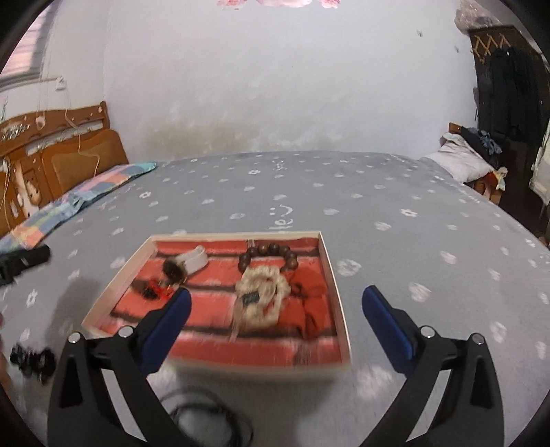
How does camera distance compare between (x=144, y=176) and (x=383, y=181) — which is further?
(x=144, y=176)

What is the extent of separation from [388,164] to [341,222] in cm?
73.9

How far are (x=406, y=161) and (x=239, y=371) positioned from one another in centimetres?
131.9

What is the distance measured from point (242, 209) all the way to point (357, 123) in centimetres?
108.8

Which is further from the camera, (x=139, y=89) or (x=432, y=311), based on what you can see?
(x=139, y=89)

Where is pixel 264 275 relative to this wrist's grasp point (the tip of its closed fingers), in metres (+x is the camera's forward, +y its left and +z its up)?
(0.107, 0.013, -0.020)

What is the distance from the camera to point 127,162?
132.7cm

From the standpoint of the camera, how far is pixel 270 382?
0.166 meters

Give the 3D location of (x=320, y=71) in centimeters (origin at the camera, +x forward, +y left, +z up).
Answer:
(104.2, -28.2, 96.3)

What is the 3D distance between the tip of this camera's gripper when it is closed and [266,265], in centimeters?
20.7

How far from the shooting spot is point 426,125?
1124 mm

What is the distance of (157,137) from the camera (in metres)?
1.261

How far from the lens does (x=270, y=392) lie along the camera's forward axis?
157 millimetres

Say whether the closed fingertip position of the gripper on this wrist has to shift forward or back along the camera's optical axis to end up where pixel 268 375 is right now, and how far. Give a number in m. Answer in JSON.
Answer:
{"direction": "forward", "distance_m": 0.027}

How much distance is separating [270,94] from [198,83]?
48.4cm

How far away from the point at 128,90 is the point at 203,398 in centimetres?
183.1

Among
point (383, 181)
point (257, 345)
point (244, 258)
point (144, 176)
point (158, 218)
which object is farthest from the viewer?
point (144, 176)

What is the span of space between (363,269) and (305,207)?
10.16 inches

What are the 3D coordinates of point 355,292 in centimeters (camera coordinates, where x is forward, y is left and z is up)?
(26.9, -11.1, -9.1)

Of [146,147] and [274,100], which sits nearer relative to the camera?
[274,100]

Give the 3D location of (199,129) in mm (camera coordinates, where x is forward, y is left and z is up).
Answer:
(1244, 503, 642)

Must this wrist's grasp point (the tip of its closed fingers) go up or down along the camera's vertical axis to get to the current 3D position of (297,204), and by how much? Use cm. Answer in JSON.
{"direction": "up", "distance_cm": 9.4}

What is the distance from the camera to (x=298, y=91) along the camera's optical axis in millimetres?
1120

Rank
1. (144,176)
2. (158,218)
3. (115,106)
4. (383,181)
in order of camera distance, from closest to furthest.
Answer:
(158,218), (383,181), (144,176), (115,106)

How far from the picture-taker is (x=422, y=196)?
0.574 m

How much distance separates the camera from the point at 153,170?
1120 millimetres

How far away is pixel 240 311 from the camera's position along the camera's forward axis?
0.834ft
